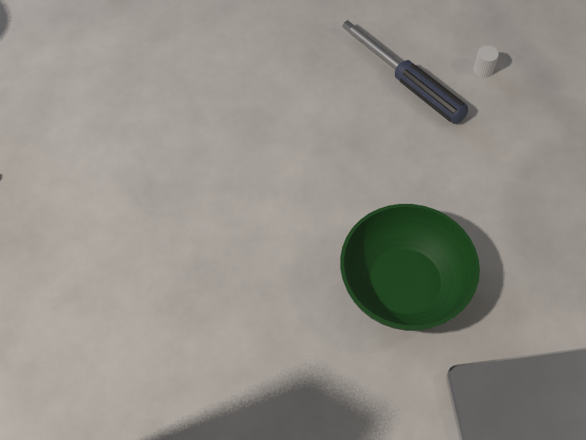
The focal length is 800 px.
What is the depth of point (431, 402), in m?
0.616
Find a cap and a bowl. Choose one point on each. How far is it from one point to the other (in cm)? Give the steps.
Cap: at (486, 61), depth ≈ 74.6 cm
Bowl: at (409, 267), depth ≈ 66.7 cm
Gap across the image ≈ 20.4 cm
Depth gap = 74.6 − 66.7 = 7.9 cm
Straight-line distance = √(gap across the image² + depth gap²) = √(20.4² + 7.9²) = 21.9 cm
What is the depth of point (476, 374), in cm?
61.3
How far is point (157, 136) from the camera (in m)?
0.740
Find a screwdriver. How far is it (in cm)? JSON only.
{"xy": [415, 79], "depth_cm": 74.1}
